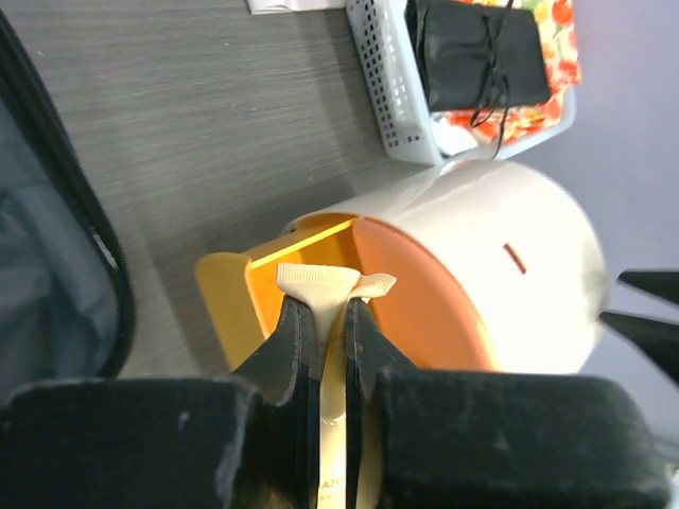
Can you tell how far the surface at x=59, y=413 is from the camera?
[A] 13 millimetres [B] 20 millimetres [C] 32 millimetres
C
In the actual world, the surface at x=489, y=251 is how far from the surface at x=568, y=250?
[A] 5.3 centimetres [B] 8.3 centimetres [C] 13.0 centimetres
B
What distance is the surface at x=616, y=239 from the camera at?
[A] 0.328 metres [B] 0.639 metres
B
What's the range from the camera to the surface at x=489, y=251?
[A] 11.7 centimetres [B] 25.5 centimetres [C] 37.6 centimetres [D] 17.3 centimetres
B
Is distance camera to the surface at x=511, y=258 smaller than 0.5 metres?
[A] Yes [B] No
A
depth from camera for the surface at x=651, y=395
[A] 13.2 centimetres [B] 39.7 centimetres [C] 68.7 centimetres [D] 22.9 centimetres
C
